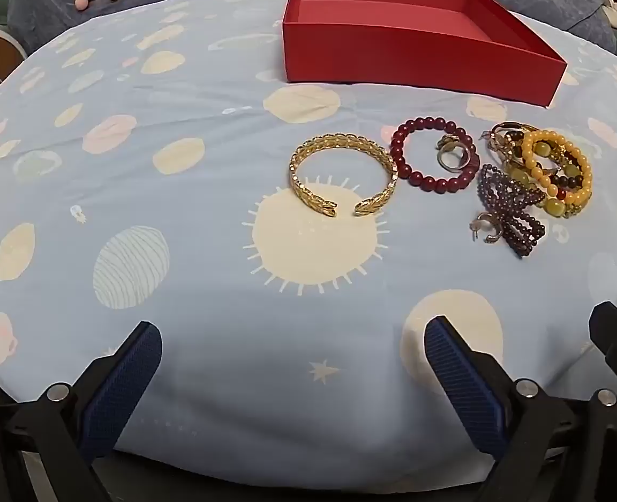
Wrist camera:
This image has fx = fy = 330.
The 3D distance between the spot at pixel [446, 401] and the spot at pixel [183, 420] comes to 4.2 in.
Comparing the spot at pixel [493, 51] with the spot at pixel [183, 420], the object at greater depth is the spot at pixel [493, 51].
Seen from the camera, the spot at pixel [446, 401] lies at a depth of 4.6 in.
